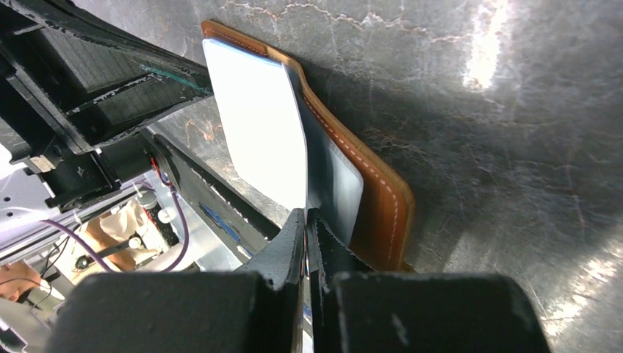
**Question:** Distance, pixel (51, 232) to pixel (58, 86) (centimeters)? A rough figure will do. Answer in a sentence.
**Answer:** The distance of pixel (51, 232) from pixel (58, 86) is about 76 cm.

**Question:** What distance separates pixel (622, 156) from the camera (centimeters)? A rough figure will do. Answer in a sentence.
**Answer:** The estimated depth of pixel (622, 156) from the camera is 7 cm.

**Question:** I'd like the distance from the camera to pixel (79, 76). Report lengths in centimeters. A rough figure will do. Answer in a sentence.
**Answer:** Measured from the camera, pixel (79, 76) is 17 cm away.

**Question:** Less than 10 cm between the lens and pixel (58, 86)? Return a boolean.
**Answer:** False

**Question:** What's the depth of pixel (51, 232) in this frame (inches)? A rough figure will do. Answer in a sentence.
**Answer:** The estimated depth of pixel (51, 232) from the camera is 29 in.

